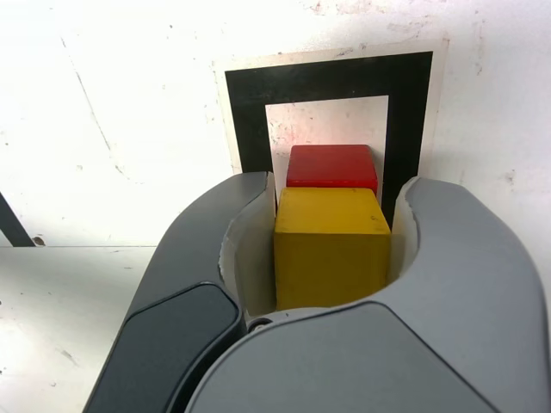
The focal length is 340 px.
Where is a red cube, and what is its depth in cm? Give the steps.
Location: (331, 164)
Endpoints: (289, 163), (374, 169)
Size in pixels = sqrt((374 - 289)^2 + (169 - 163)^2) = 85 px
True size: about 4.0 cm
Distance = focal length * true size / size in pixels = 340 * 4.0 / 85 = 16.0 cm
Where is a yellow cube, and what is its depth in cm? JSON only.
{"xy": [329, 246], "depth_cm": 11.5}
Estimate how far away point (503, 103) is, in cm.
16.0
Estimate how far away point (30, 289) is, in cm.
28.0
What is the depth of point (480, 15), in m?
0.142
